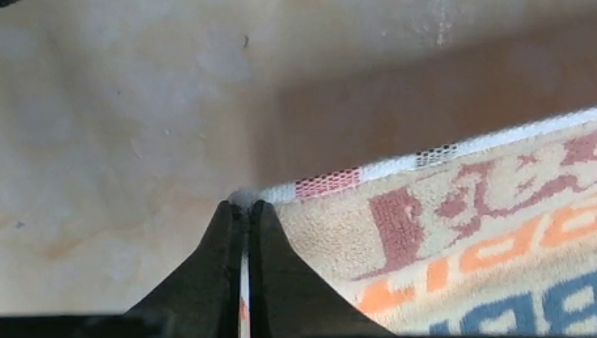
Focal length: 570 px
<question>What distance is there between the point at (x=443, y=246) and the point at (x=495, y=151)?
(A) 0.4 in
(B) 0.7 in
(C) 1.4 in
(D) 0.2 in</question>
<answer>(C)</answer>
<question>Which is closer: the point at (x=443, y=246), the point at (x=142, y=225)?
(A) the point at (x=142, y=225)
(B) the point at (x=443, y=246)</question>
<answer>(B)</answer>
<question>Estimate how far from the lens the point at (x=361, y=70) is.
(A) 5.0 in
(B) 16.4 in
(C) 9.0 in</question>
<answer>(C)</answer>
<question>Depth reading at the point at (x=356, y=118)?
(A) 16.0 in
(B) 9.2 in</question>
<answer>(B)</answer>
